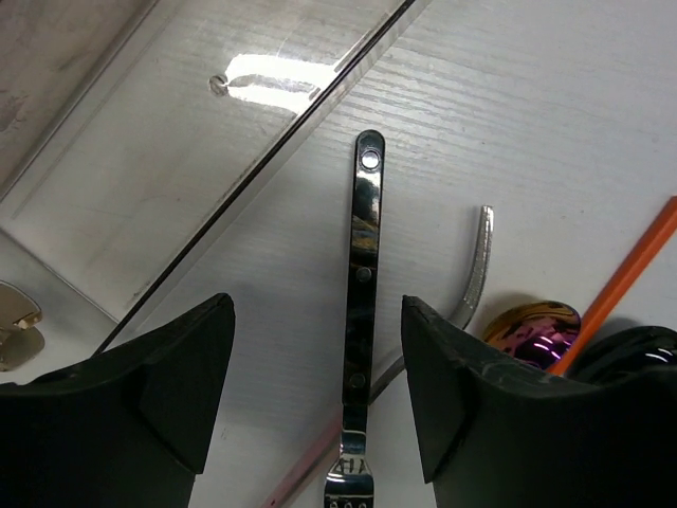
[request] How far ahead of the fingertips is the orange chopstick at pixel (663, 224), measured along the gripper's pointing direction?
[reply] Approximately 4.4 cm
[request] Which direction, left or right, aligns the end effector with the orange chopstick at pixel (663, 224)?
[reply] Right
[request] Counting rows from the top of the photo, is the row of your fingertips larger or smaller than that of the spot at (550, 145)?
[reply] Larger
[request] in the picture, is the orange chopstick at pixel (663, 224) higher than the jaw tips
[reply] Yes
